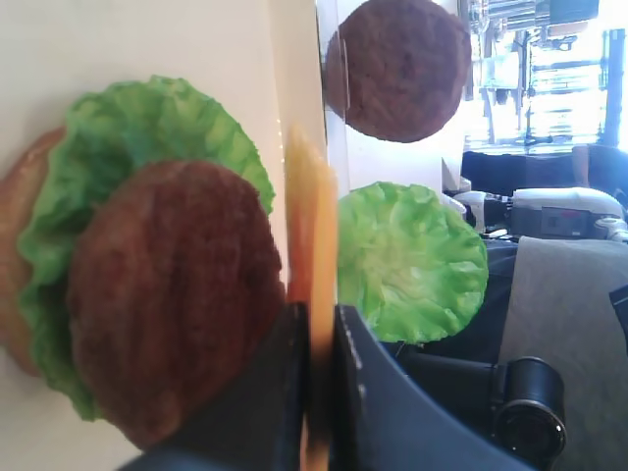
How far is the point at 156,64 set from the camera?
0.186 metres

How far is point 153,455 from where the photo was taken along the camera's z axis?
60 mm

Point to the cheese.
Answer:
(311,246)

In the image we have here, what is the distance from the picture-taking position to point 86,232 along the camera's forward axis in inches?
4.81

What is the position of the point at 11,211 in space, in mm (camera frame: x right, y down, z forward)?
(-78, -1, 124)

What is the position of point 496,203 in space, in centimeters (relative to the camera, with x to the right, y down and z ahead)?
(49.3, -2.9, 131.6)

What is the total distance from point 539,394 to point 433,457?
17.96 inches

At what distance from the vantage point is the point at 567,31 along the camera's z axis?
123.9 centimetres

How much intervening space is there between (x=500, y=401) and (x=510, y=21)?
3.759ft

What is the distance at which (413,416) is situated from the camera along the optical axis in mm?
71

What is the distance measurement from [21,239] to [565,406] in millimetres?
501

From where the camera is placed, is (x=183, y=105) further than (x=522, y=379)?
No

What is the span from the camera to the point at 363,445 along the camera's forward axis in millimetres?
64

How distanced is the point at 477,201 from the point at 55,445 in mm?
1296

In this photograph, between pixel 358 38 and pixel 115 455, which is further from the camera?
pixel 358 38

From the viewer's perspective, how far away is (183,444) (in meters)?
0.062

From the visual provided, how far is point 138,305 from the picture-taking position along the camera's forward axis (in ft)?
0.403

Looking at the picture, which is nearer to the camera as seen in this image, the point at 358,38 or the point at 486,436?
the point at 358,38
